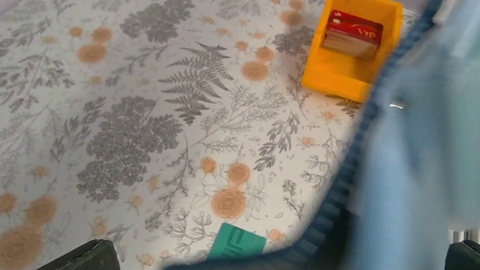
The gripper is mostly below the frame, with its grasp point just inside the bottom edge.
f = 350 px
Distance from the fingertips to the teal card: 31.1 centimeters.
